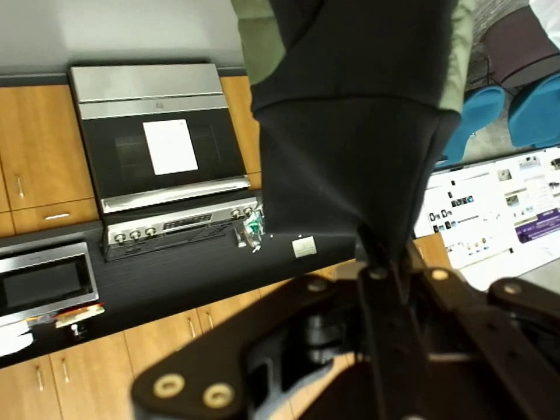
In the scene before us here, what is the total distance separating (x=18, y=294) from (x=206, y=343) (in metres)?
2.436

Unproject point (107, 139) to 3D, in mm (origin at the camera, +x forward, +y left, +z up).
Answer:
(2246, 877, 358)

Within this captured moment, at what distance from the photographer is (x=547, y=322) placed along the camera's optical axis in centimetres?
10.3

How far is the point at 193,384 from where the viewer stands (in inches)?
3.30

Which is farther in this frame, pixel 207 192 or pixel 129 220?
pixel 207 192

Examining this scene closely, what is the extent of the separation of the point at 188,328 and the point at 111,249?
0.619m

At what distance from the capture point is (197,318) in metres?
2.572

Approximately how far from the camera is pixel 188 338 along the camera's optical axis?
2517mm

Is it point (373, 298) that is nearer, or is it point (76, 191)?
point (373, 298)

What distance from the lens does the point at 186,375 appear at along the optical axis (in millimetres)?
86

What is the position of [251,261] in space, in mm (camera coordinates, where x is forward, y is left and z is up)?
(2985, 197, -354)

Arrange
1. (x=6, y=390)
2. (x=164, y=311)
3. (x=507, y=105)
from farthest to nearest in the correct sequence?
(x=507, y=105) → (x=164, y=311) → (x=6, y=390)

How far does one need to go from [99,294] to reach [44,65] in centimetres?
123.8

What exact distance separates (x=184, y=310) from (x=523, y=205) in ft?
13.332

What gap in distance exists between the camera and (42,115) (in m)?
2.207

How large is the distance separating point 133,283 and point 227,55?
1477mm

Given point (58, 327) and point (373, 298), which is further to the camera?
point (58, 327)

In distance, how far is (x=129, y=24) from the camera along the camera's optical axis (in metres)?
2.082

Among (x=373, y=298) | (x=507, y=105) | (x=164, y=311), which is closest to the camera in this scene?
(x=373, y=298)

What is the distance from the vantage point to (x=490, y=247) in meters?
4.421

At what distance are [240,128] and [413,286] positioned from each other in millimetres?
2512

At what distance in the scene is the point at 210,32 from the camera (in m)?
2.314

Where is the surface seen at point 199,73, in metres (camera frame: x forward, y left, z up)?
(2.562, 0.473, 0.804)
